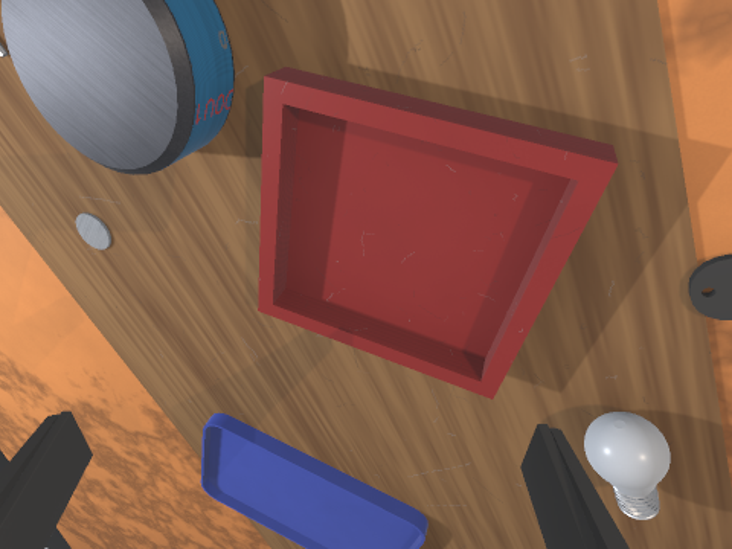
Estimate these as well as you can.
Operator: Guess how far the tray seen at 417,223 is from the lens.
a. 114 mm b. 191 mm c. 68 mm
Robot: b
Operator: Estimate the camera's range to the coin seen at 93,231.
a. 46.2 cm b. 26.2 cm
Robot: b
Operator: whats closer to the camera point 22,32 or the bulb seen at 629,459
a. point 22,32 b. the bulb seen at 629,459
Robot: a
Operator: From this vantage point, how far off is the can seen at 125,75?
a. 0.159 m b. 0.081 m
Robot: a
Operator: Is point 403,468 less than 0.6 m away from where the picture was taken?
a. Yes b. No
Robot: a
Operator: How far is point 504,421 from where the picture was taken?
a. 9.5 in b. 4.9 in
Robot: a
